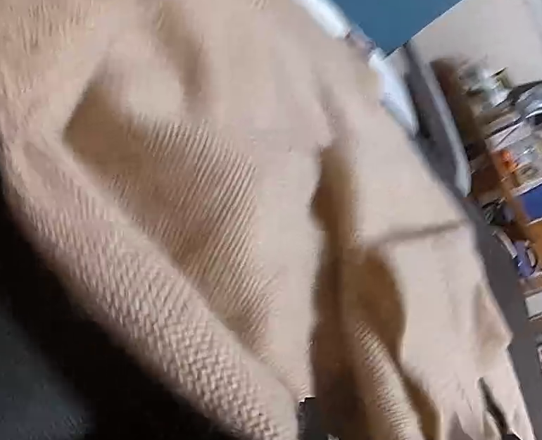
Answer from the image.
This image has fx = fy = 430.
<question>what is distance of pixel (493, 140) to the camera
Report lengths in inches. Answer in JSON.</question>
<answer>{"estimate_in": 50.8}</answer>
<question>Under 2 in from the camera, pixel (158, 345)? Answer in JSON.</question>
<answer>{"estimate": false}</answer>
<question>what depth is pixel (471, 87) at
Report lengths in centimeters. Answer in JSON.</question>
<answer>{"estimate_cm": 132.6}</answer>
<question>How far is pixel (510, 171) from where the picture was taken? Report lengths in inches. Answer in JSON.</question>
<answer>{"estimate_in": 54.2}</answer>
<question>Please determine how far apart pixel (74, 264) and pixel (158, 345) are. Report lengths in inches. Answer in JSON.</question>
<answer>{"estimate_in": 1.2}</answer>
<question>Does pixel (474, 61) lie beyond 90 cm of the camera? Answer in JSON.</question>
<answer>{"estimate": true}</answer>
